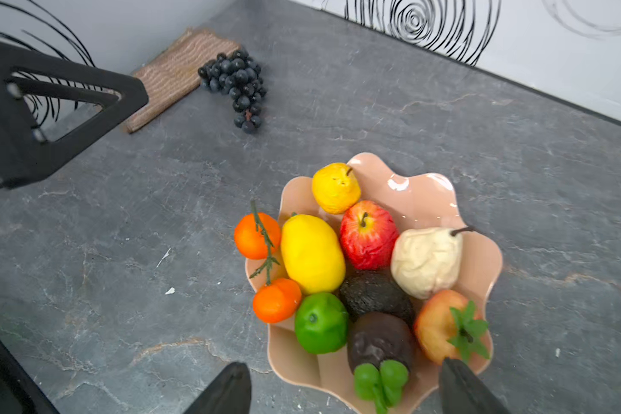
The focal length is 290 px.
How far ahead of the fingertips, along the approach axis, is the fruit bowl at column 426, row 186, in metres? In the pointing direction, the distance still to close between the jaws and the fruit bowl at column 426, row 186 is 0.255 metres.
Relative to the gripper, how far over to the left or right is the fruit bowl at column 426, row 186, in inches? Taken left-right from the claw, the fruit bowl at column 426, row 186 is located 4.1 inches right.
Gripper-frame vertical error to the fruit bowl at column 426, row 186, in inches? In the gripper's frame, the vertical correction needed to align with the fruit bowl at column 426, row 186 is 1.8 inches down.
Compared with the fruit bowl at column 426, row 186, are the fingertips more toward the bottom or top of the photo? The fingertips are closer to the bottom edge than the fruit bowl at column 426, row 186.
